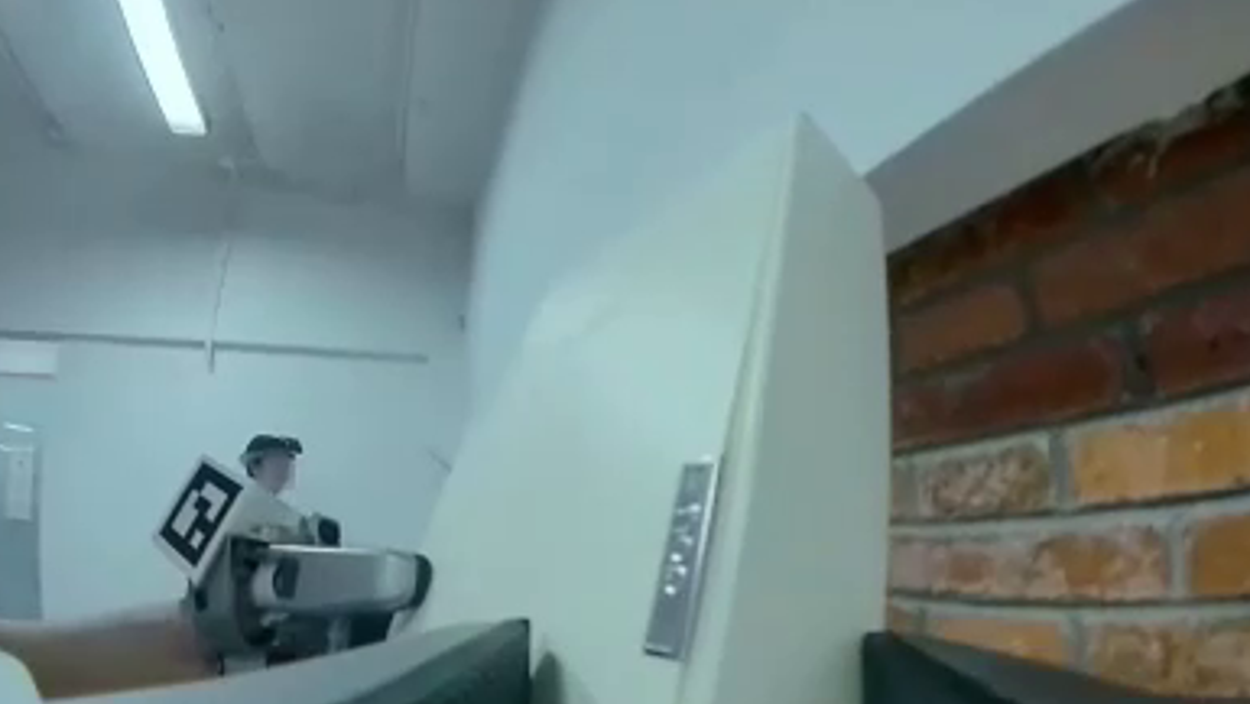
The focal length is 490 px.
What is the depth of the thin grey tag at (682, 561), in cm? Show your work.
Physical span ≈ 3.7 cm
Edges: (664, 655), (703, 461)
Apparent span = √((703 - 664)² + (655 - 461)²) = 198 px
Distance from the camera = focal length · physical span / apparent span = 490 · 3.7 / 198 = 9.2 cm
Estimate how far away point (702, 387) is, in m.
0.105
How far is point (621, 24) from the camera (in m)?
0.661
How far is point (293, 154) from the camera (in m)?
2.199
